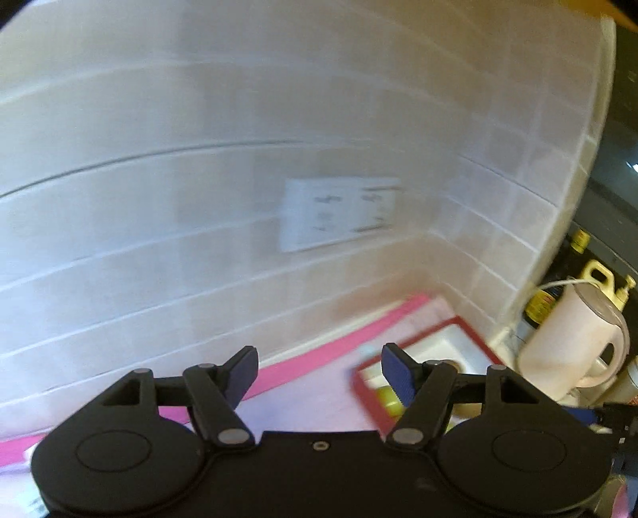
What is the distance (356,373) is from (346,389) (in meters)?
0.041

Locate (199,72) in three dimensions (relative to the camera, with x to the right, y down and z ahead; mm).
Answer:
(-95, -163, 179)

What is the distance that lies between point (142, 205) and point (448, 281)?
1.700ft

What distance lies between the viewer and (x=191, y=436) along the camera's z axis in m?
0.056

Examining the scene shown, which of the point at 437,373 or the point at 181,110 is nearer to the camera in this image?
the point at 437,373

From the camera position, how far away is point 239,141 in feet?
0.778

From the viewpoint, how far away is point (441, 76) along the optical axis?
311 mm

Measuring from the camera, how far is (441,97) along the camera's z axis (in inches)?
13.22

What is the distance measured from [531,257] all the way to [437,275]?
20.3 centimetres

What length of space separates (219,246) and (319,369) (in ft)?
0.847

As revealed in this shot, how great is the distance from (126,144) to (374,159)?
276 mm

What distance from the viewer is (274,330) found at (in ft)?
1.395

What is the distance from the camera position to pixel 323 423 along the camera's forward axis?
1.271 ft

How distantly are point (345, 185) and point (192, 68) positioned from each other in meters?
0.217

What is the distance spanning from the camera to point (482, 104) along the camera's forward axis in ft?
1.213

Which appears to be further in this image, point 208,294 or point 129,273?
point 208,294

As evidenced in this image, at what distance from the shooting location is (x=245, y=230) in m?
0.299

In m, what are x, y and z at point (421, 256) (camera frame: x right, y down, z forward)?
(0.200, -0.044, 0.564)

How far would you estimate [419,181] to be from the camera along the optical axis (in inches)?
16.57

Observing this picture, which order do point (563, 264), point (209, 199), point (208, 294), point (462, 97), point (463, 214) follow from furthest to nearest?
point (563, 264) → point (463, 214) → point (462, 97) → point (208, 294) → point (209, 199)

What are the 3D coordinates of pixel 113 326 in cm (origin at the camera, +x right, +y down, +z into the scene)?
(-22.1, 5.1, 25.8)

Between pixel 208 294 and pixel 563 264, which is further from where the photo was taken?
pixel 563 264

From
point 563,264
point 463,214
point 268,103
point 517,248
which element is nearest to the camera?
point 268,103
